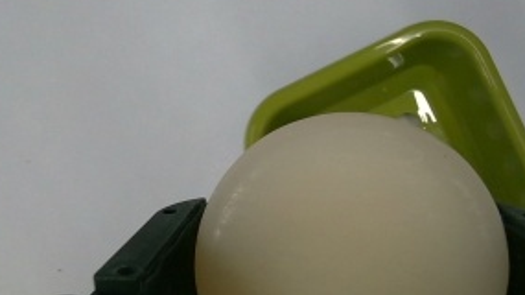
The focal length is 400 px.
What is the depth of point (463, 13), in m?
0.169
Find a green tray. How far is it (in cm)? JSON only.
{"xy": [422, 78], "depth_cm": 15.9}
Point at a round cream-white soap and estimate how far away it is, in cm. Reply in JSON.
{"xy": [350, 249], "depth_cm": 7.3}
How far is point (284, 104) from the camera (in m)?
0.140
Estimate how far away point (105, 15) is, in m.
0.178
